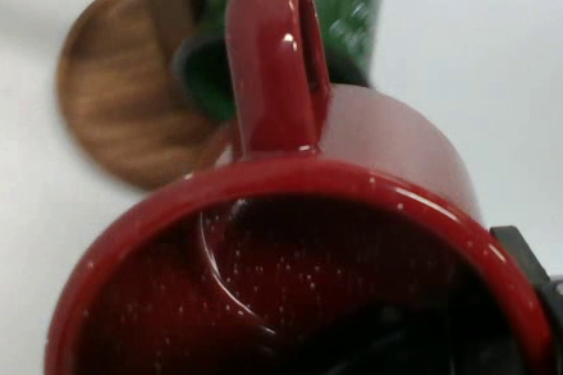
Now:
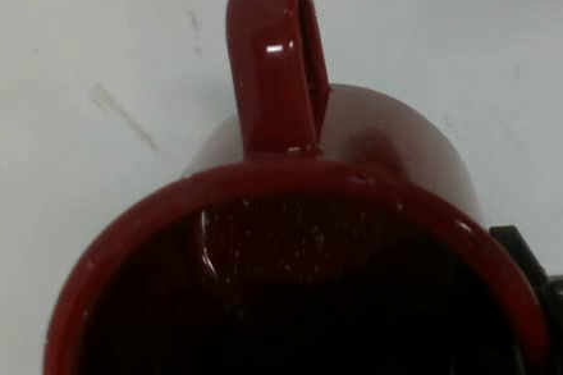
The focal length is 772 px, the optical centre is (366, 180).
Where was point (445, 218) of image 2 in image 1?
moved
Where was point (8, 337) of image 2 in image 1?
out of view
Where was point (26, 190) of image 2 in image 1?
out of view
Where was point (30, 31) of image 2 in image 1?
out of view
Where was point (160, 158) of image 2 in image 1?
out of view
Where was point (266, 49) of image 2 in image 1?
moved
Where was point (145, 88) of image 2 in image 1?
out of view
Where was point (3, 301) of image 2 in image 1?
out of view
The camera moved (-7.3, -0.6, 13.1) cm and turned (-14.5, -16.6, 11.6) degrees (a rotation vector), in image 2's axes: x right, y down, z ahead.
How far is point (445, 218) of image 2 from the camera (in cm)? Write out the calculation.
In image 1: it moved, so can't triangulate
Depth by eye ≈ 12.9 cm
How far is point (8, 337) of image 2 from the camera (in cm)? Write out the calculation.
In image 1: out of view, so can't triangulate
Depth by eye ≈ 31.8 cm
